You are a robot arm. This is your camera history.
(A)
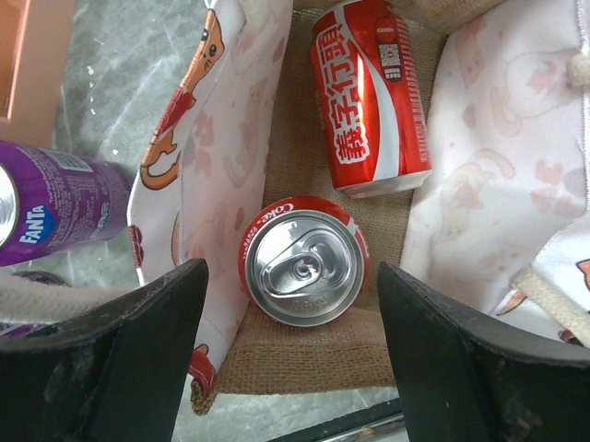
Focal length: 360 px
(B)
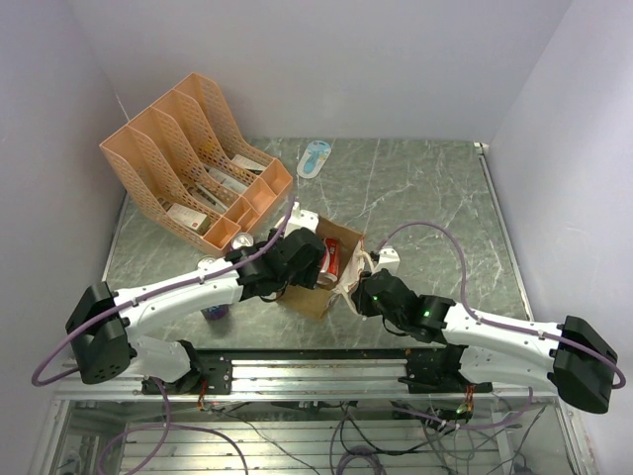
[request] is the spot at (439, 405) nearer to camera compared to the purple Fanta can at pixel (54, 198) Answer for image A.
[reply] yes
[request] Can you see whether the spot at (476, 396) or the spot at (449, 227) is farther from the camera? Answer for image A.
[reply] spot at (449, 227)
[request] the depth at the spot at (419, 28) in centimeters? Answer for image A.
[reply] 25.7
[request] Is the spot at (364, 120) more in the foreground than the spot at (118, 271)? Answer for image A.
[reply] yes
